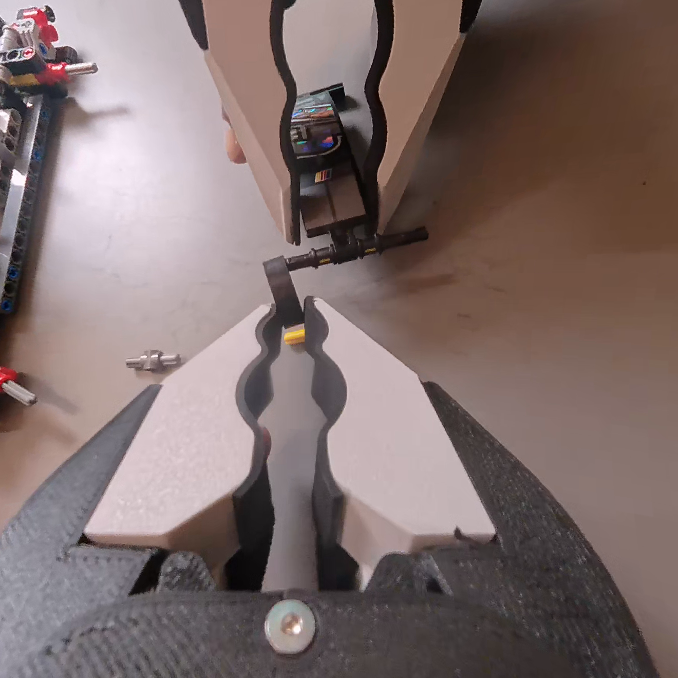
1. I want to know how far the black lever located at (282, 282) is from the camera. (Unit: centimetres)
14.0 cm.
2. Is the spot at (430, 325) at less than 30 cm from the camera?
Yep.
3. If you stretched a string from the black lever located at (282, 282) straight to the spot at (430, 325), how long would it be, in centimetres?
6.4 cm.
4. Taking depth into account, what's the distance between the spot at (156, 569) and the spot at (8, 360), in centimetres?
17.0 cm.
5. What is the distance between the camera and the spot at (156, 569), in centimetres?
5.8 cm.
6. What's the range from the camera to the spot at (238, 670), in centimetres?
4.5 cm.
